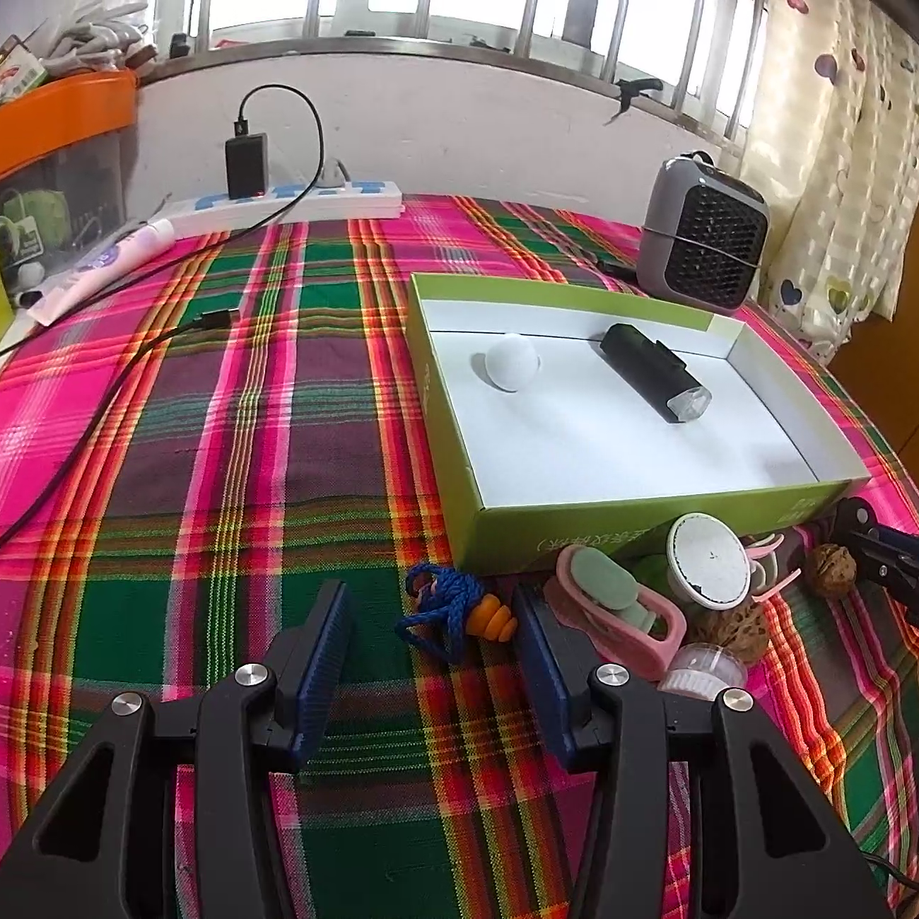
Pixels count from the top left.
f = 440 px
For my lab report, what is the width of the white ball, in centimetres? 2.6 cm
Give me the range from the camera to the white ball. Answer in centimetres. 18.4 cm
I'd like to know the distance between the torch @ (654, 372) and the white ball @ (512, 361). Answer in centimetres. 8.2 cm
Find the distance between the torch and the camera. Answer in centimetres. 20.1 cm
